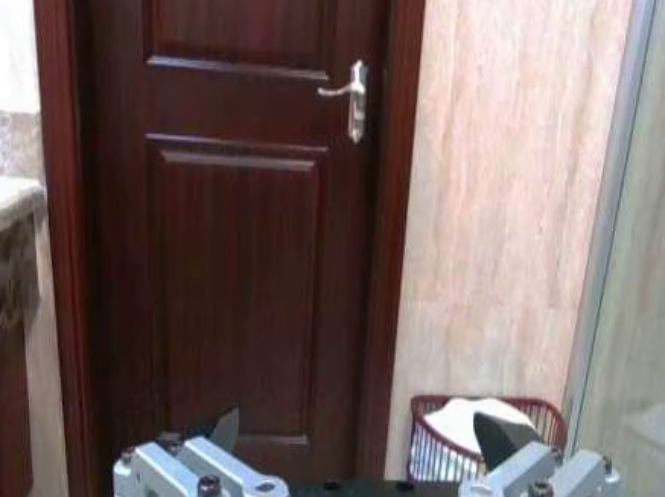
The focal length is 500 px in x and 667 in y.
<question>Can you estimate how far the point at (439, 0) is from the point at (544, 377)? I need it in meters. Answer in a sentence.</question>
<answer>My estimate is 0.80 metres.</answer>
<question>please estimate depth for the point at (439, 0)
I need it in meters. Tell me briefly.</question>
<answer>Somewhere near 1.13 metres.</answer>
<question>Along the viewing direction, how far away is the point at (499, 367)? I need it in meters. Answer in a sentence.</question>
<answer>The depth is 1.32 metres.</answer>
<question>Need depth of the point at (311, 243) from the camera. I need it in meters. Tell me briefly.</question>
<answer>Roughly 1.31 metres from the viewpoint.</answer>
